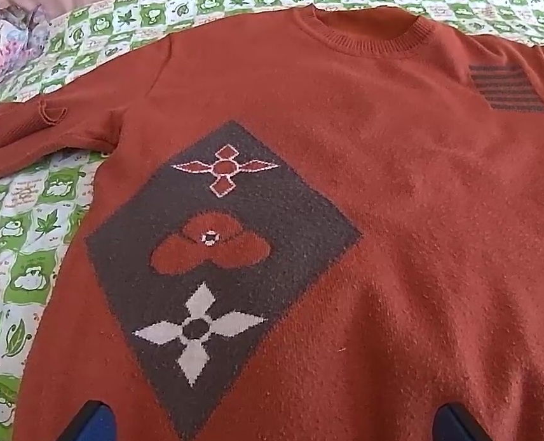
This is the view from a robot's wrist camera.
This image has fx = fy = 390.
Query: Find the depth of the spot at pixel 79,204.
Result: 28.9 centimetres.
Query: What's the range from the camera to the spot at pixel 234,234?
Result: 23.9 centimetres.
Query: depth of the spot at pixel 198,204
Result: 26.0 centimetres.
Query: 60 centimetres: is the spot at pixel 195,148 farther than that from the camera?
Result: No.
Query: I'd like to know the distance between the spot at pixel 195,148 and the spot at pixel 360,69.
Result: 19.9 centimetres.
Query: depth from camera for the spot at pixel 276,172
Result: 27.8 centimetres.
